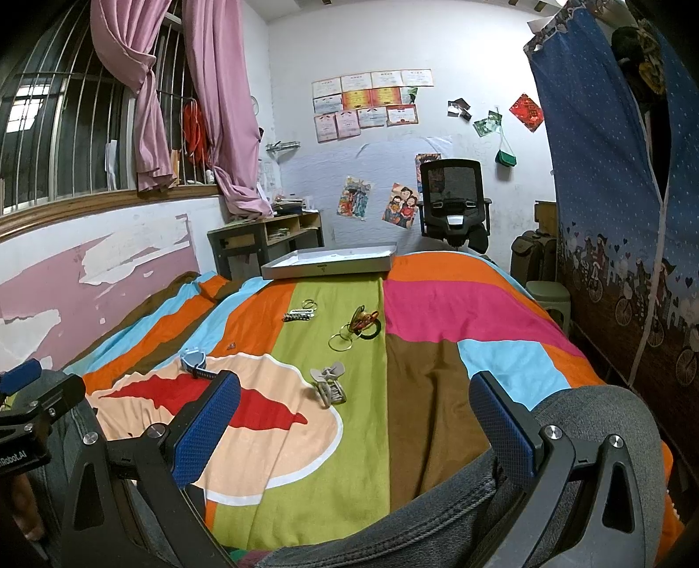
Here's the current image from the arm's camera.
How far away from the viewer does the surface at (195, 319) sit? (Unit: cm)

90.9cm

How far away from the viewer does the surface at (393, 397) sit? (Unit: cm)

35.5cm

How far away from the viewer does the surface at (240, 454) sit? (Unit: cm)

27.1cm

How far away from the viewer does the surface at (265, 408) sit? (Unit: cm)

34.6cm

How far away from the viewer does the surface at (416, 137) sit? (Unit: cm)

217.8cm

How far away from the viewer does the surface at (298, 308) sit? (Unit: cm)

58.7cm

